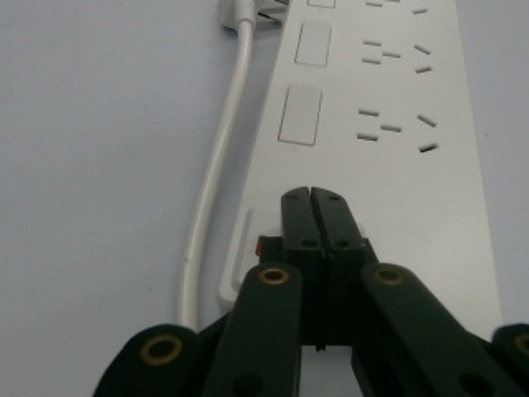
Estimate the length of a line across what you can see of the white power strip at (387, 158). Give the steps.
True size ≈ 8.4 cm
Edges: (257, 143), (480, 170)
Size in pixels = √((480 - 257)² + (170 - 143)²) = 225 px
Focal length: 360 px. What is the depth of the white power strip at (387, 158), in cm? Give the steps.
Depth = focal length × true size / size in pixels = 360 × 8.4 / 225 = 13.4 cm
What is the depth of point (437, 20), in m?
0.177
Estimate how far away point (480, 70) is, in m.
0.197
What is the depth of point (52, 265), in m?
0.134
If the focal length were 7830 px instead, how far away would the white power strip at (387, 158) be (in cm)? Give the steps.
Depth = focal length × true size / size in pixels = 7830 × 8.4 / 225 = 292.3 cm
